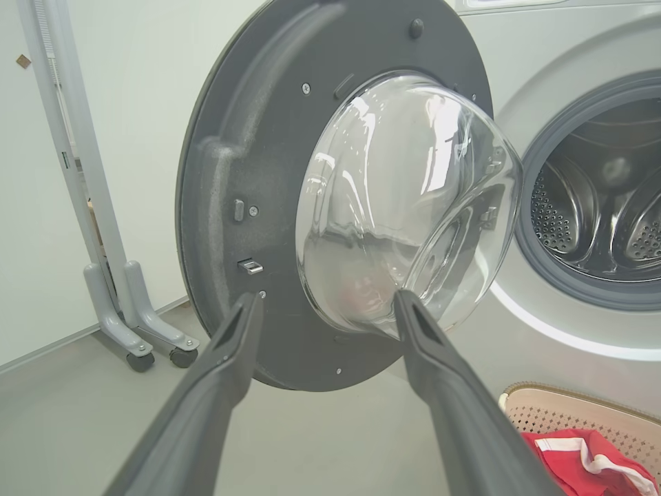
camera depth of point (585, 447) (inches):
18.4
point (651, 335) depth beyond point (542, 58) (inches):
3.6
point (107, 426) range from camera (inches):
22.0
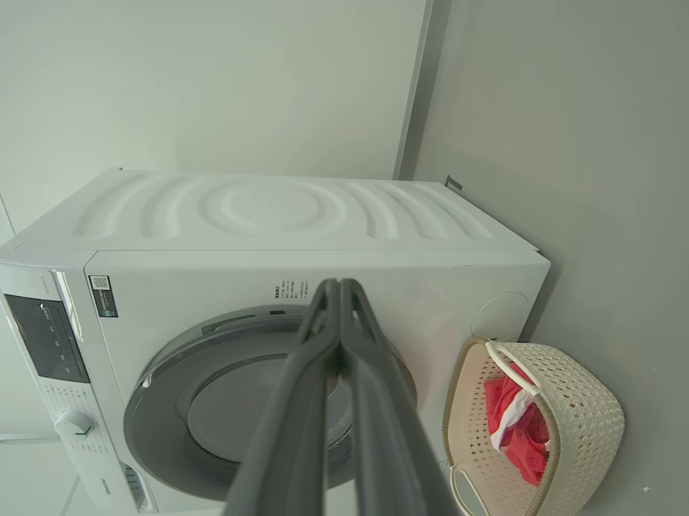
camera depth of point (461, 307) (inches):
20.9
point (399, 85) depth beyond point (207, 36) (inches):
5.9
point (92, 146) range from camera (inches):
33.7
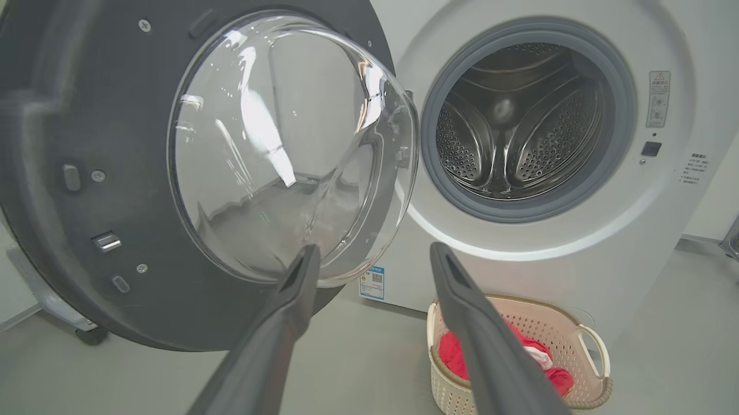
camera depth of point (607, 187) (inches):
16.9
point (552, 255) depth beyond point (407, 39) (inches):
5.0
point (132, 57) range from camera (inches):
6.4
